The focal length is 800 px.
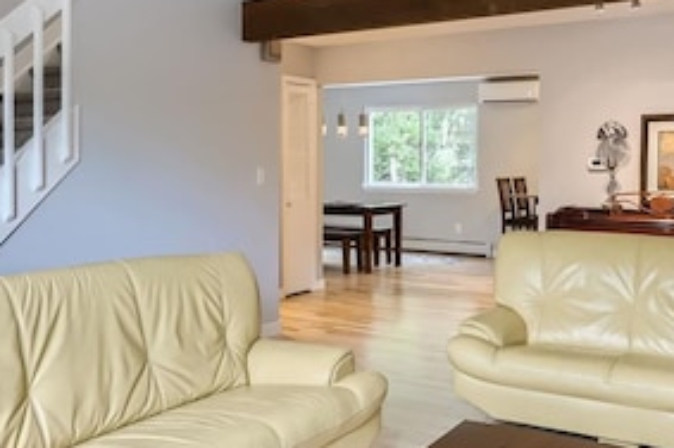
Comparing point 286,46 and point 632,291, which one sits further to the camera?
point 286,46

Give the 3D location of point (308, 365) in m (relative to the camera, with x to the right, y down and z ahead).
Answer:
(-0.12, 0.55, 3.23)

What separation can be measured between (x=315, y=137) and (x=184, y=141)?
8.54ft

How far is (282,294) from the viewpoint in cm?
739

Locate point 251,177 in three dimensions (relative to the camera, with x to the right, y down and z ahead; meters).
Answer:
(-0.62, -0.34, 5.80)

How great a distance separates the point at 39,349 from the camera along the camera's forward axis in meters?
2.65

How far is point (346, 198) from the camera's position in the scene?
468 inches

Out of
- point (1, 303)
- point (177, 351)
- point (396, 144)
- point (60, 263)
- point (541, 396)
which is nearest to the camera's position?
point (1, 303)

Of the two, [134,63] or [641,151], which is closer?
[134,63]

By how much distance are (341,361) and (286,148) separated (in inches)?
168

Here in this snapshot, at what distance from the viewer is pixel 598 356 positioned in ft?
12.4

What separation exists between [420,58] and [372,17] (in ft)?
8.70

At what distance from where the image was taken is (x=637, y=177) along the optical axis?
6.43 metres

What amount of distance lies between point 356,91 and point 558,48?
500cm

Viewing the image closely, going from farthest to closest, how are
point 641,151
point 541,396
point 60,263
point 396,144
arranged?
point 396,144
point 641,151
point 60,263
point 541,396

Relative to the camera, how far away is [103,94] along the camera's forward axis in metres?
4.62

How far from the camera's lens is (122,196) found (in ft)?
15.6

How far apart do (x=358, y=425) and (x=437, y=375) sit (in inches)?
73.4

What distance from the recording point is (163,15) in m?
4.94

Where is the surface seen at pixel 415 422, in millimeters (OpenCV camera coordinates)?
(379, 959, 4040)

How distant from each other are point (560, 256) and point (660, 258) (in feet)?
1.54

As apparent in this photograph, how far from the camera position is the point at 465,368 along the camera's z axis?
3.86 metres

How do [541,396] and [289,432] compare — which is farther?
[541,396]
